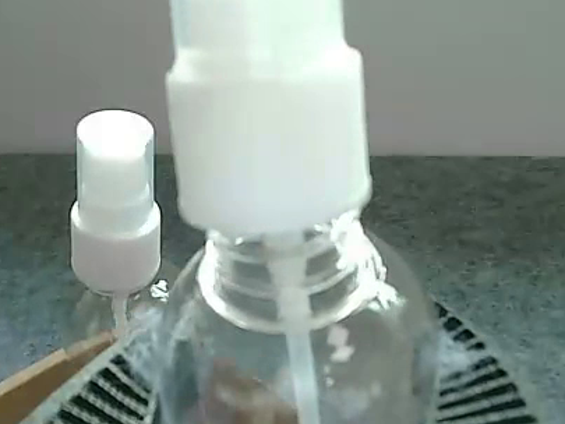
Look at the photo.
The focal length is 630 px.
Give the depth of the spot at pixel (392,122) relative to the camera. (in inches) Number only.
15.5
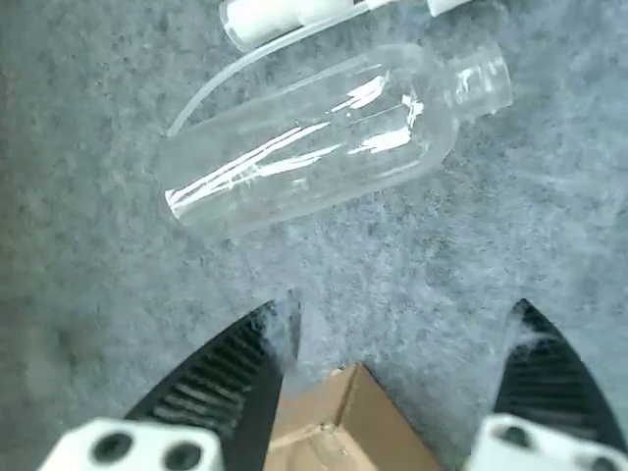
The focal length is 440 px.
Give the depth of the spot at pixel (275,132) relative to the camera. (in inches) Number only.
6.7
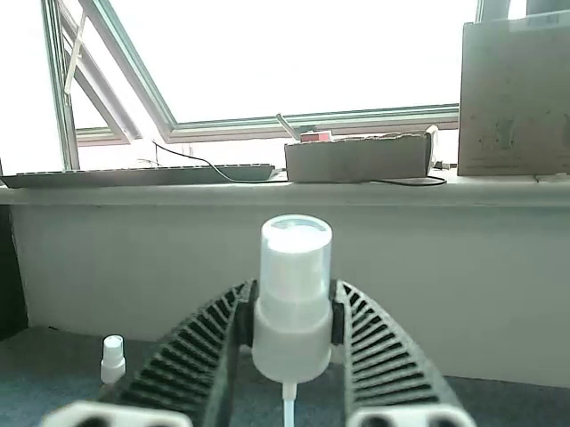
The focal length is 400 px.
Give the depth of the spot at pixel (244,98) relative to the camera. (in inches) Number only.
37.6
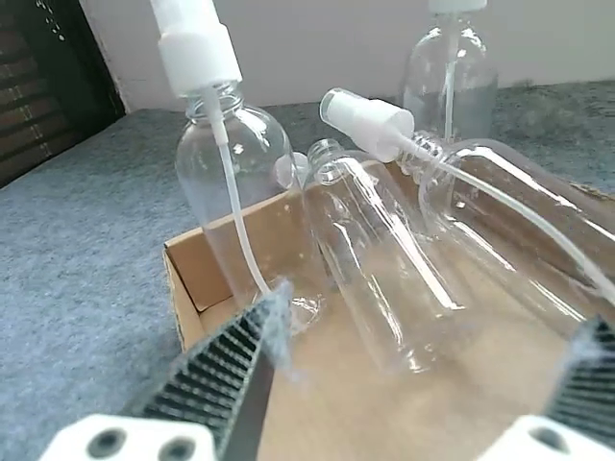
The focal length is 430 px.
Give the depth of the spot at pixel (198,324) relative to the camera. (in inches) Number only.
7.8
